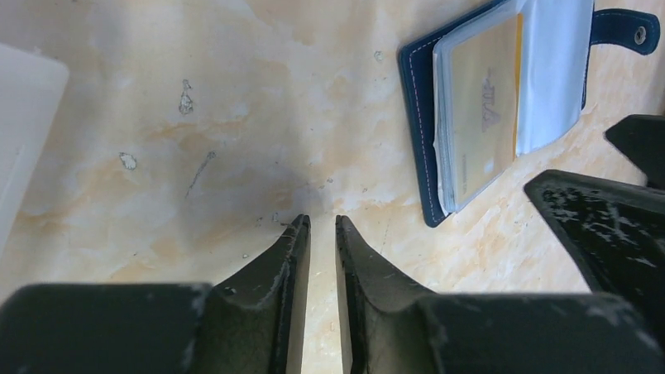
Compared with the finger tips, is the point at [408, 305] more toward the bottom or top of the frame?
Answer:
The point at [408, 305] is nearer the bottom of the frame than the finger tips.
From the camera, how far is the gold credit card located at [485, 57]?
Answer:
The gold credit card located at [485, 57] lies at roughly 0.169 metres from the camera.
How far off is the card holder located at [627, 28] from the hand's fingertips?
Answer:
The card holder located at [627, 28] lies roughly 0.208 metres from the fingertips.
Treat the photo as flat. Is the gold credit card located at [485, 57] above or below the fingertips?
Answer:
The gold credit card located at [485, 57] appears above the fingertips in the photo.
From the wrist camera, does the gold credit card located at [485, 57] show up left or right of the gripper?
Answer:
Horizontally, the gold credit card located at [485, 57] is offset from the gripper to the right.
